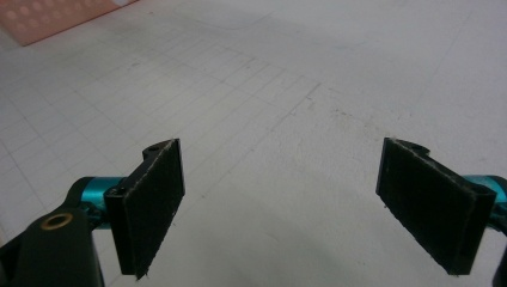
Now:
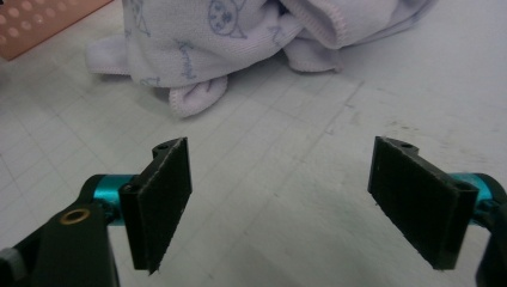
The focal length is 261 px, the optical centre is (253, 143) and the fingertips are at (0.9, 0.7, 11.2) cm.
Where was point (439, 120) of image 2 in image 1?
[366, 110]
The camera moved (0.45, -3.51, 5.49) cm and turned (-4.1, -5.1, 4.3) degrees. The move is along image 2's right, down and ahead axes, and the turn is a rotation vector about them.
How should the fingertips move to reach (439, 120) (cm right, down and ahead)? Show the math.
Match in image 1: (366, 110)
Lens distortion: small
Without the rotation = (366, 110) rotated by (4.1, 5.1, -4.3) degrees = (393, 79)
Shift in x = 393 - 439 = -46 px
Pixels from centre = 393 - 253 = 140 px
Depth = (focal length * move right - pixels from centre * move ahead) / shift = (261 * 0.45 - 140 * 5.49) / (-46) = (117.45 - 768.6) / (-46) = -651.15 / (-46) = 14.2 cm
Right of the camera ~ 10.3 cm
Down from the camera ~ -1.3 cm
Offset = (right, down, depth) - fingertips = (10.3, -1.3, 14.2) - (0.9, 0.7, 11.2) = (9.4, -2.0, 3.0) cm
If I closed now, would that point be between the fingertips? no
